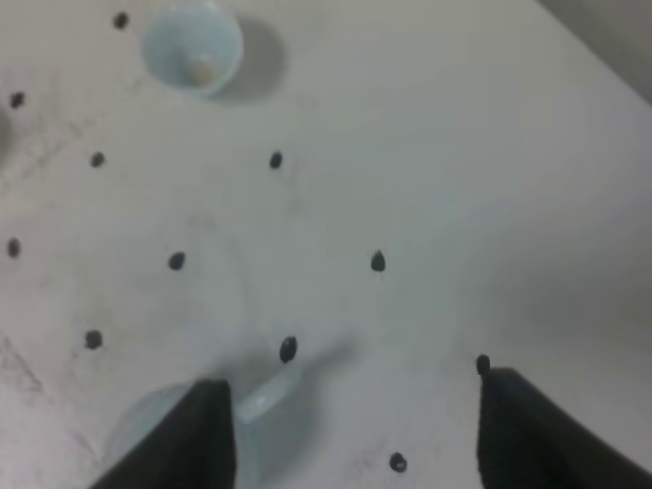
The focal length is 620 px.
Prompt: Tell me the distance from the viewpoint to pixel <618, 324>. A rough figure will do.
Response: 14 inches

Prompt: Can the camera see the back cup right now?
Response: yes

